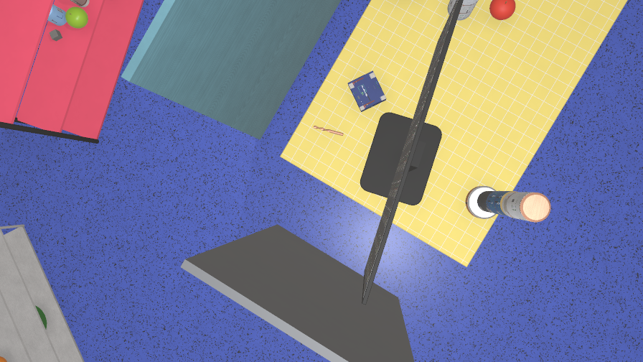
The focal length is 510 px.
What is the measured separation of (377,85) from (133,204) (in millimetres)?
1397

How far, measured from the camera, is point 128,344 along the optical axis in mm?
2257

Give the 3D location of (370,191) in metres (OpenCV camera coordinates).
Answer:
(0.131, 0.028, 1.355)

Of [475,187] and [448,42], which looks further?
[475,187]

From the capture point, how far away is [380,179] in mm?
1353

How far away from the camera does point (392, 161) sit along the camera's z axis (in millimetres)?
1351

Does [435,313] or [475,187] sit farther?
[435,313]

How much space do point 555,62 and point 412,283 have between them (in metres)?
1.124

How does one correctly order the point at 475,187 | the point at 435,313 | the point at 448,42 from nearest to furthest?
the point at 448,42, the point at 475,187, the point at 435,313

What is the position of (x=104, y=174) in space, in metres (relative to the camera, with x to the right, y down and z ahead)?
(-0.973, -0.031, 2.281)

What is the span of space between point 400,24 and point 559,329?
1.464 metres

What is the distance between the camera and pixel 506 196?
1025 millimetres

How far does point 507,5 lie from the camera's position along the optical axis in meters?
1.282

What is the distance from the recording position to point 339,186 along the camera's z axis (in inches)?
54.08

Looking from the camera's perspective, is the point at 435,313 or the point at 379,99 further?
the point at 435,313

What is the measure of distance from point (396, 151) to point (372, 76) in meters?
0.207

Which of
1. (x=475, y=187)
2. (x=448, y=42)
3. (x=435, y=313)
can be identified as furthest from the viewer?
(x=435, y=313)

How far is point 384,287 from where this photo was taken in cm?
215.3

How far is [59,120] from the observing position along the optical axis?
78.90 inches

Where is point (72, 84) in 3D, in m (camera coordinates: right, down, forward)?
(-0.977, -0.379, 2.001)

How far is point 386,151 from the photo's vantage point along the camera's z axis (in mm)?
1353

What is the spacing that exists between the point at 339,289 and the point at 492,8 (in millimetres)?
955

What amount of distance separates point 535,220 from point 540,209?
0.022 meters
